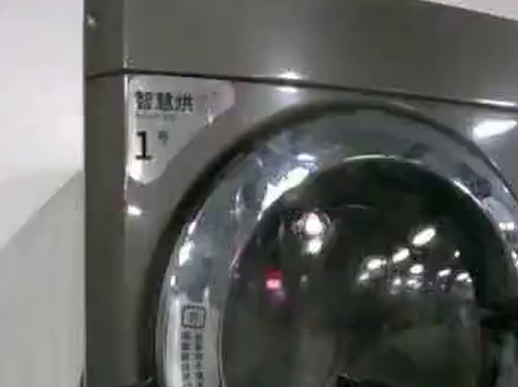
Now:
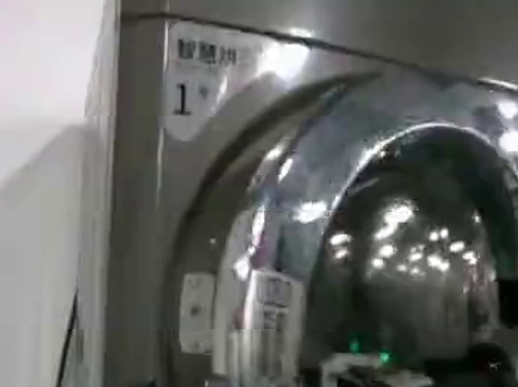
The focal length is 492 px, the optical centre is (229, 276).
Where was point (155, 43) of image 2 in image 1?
[117, 98]
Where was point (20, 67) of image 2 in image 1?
[25, 122]
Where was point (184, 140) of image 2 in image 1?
[147, 182]
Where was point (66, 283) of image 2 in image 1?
[79, 322]
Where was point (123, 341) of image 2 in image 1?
[103, 376]
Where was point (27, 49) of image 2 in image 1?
[31, 105]
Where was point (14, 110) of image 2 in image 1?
[21, 162]
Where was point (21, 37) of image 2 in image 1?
[25, 95]
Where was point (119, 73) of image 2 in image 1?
[86, 127]
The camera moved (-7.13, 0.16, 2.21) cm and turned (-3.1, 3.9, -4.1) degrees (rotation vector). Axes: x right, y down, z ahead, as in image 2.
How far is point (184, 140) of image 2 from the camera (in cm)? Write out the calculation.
In image 1: (147, 182)
Lens distortion: small
With the camera's turn undone = (147, 182) rotated by (3.1, -3.9, 4.1) degrees = (119, 146)
Shift in x = 119 − 184 = -65 px
Pixels from centre = 119 − 229 = -110 px
Depth = (focal length × move right − pixels from centre × move ahead) / shift = (492 × (-7.13) − (-110) × 2.21) / (-65) = (-3507.96 − (-243.1)) / (-65) = -3264.86 / (-65) = 50.2 cm
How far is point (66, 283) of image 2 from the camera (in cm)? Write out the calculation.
In image 1: (79, 322)
Lens distortion: small
With the camera's turn undone = (79, 322) rotated by (3.1, -3.9, 4.1) degrees = (40, 284)
Shift in x = 40 − 66 = -26 px
Pixels from centre = 40 − 229 = -189 px
Depth = (focal length × move right − pixels from centre × move ahead) / shift = (492 × (-7.13) − (-189) × 2.21) / (-26) = (-3507.96 − (-417.69)) / (-26) = -3090.27 / (-26) = 118.9 cm
